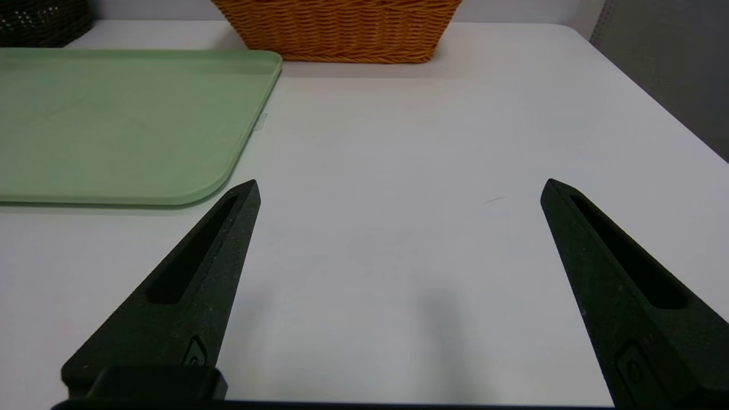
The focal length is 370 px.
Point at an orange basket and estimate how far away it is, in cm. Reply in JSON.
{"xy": [315, 30], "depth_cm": 41.3}
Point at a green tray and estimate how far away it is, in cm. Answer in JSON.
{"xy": [127, 123], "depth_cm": 34.0}
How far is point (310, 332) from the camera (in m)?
0.19
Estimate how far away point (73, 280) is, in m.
0.21
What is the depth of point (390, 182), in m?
0.28
